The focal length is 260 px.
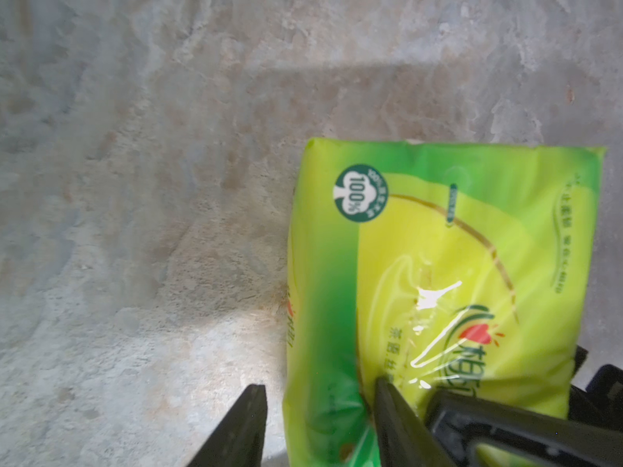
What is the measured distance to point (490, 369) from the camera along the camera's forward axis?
0.087 m

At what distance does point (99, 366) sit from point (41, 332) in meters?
0.025

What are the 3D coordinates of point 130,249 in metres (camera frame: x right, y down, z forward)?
(-0.077, 0.007, 0.115)

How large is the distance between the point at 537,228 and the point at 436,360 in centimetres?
5.4

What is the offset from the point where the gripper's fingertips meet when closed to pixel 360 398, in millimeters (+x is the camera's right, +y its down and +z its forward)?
(12, -3, -9)

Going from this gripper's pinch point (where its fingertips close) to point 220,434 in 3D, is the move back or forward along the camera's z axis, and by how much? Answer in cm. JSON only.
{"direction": "back", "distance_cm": 2.7}

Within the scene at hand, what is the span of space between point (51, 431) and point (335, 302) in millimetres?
137

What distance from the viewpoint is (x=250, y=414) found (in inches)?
2.90

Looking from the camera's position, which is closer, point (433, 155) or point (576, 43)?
point (433, 155)

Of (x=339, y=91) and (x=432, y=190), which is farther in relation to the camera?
(x=339, y=91)

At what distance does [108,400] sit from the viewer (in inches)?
4.64

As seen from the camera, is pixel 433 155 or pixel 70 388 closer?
pixel 433 155

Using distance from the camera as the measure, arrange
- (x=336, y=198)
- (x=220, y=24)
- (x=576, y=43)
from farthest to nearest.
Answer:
(x=576, y=43), (x=220, y=24), (x=336, y=198)

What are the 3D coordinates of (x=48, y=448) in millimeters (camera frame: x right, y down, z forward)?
(-114, 88, 115)

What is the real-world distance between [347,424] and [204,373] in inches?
2.97

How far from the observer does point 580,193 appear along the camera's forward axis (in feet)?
0.278

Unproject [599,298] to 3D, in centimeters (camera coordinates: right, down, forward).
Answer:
(21.4, 4.5, 18.2)

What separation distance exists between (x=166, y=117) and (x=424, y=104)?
0.123m

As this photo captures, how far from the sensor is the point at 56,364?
4.43 inches

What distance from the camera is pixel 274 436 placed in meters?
0.136

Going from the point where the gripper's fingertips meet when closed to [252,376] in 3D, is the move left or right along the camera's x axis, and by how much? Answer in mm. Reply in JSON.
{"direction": "left", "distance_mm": 34}

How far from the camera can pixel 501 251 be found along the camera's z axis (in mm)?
85

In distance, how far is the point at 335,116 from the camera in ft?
0.418

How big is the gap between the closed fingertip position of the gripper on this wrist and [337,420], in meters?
0.011

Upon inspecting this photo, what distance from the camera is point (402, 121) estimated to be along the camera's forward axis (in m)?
0.135

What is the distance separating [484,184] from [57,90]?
158mm

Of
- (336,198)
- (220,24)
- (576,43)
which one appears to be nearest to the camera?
(336,198)
